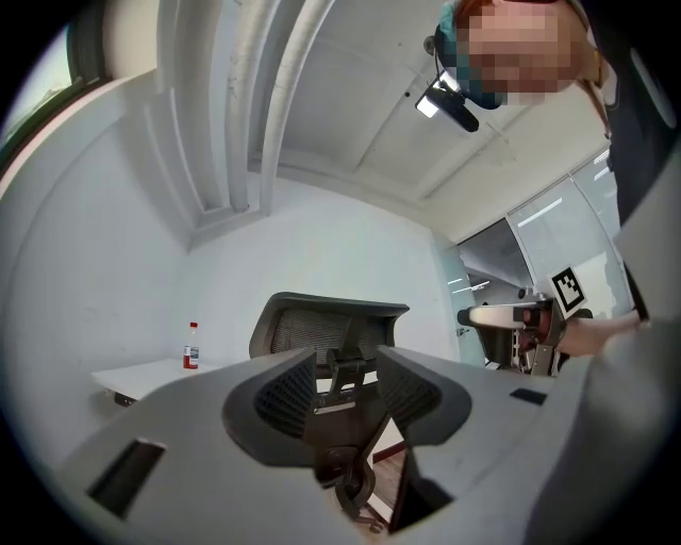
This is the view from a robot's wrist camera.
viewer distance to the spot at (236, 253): 1.008 metres
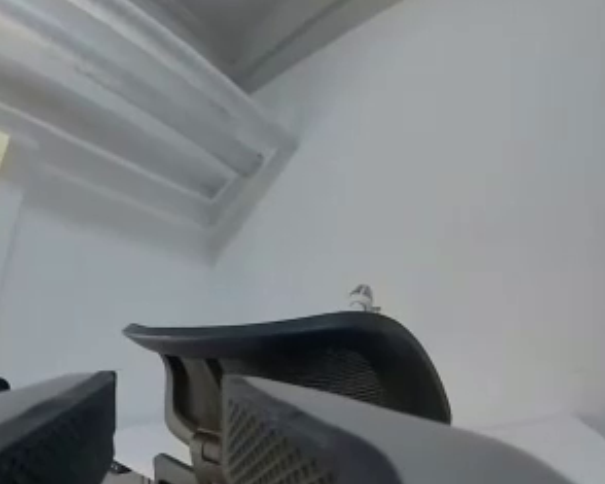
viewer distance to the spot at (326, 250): 1.204 metres
